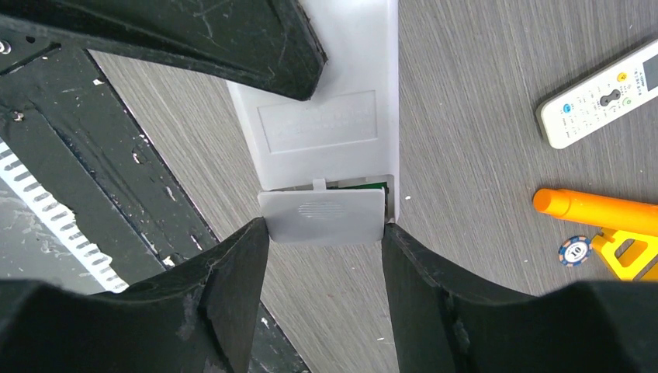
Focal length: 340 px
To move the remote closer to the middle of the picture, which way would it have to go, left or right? left
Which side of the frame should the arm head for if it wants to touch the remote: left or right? right
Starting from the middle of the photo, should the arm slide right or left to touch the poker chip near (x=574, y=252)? right
